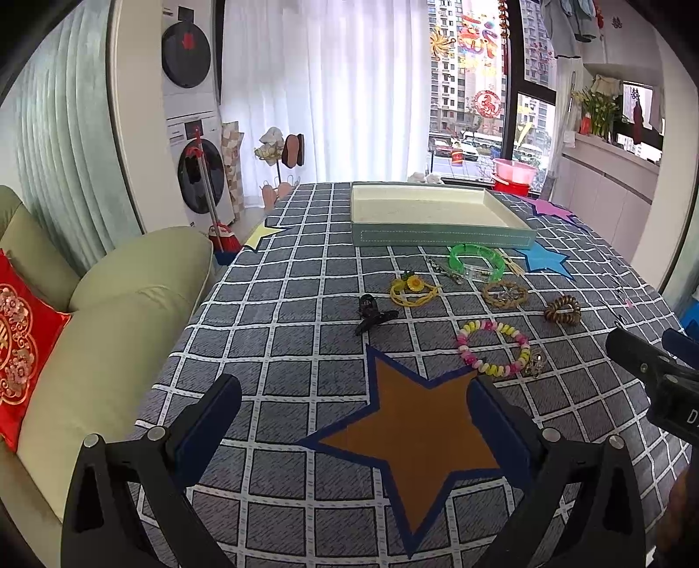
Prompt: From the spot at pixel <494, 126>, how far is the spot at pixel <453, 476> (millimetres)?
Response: 2442

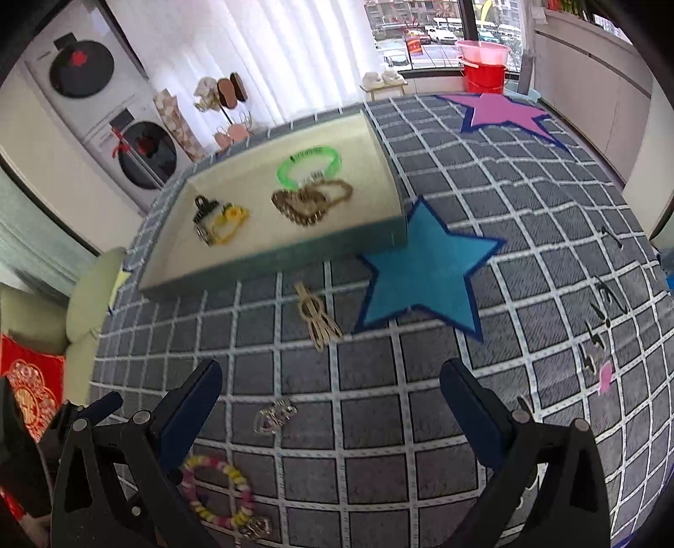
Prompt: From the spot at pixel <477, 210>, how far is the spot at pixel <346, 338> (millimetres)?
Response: 156

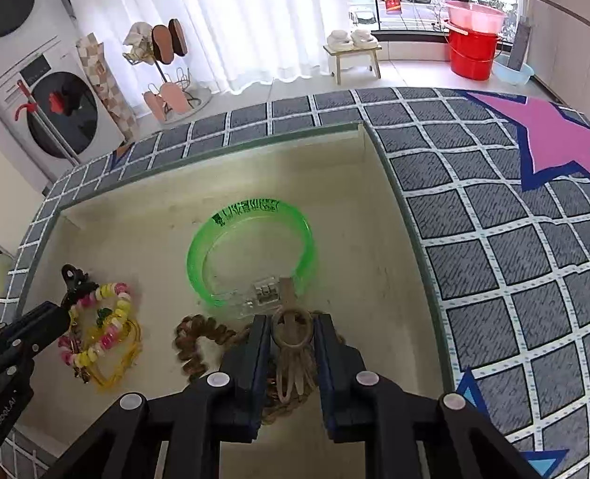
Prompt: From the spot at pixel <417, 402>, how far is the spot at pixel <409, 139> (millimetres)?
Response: 196

